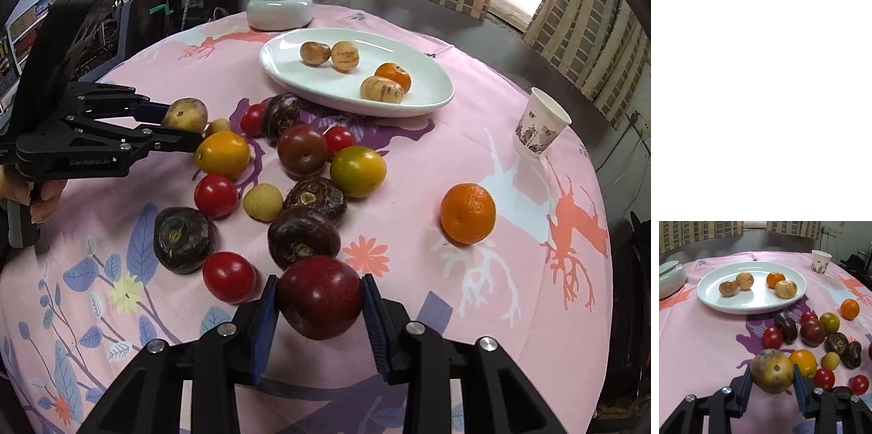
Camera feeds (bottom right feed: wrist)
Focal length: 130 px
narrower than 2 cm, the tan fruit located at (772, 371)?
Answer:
nope
